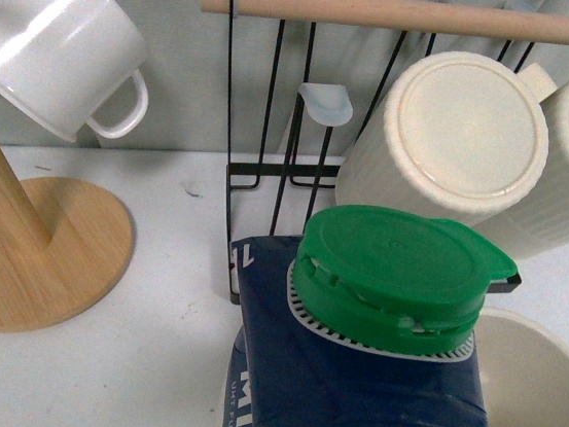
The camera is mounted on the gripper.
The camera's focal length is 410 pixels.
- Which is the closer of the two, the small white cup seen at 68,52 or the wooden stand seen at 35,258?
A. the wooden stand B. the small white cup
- B. the small white cup
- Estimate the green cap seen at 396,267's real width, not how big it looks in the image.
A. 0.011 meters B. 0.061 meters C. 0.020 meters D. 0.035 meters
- D. 0.035 meters
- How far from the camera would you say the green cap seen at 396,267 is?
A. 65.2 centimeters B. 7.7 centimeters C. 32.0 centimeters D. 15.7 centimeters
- B. 7.7 centimeters
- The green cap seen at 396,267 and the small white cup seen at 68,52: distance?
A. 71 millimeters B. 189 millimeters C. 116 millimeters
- B. 189 millimeters
